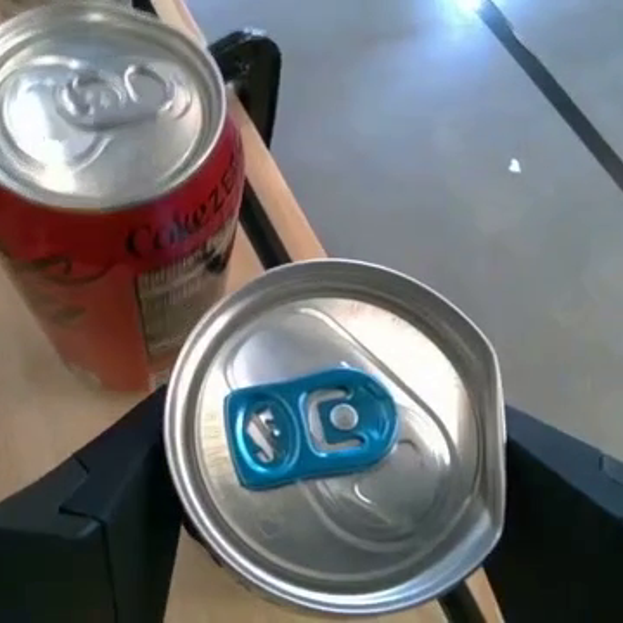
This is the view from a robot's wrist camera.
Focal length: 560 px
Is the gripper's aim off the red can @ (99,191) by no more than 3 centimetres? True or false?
false
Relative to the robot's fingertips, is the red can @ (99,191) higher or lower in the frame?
higher
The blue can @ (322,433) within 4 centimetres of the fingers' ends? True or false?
true
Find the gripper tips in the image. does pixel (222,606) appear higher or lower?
lower
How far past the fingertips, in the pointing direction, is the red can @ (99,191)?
roughly 1.4 centimetres
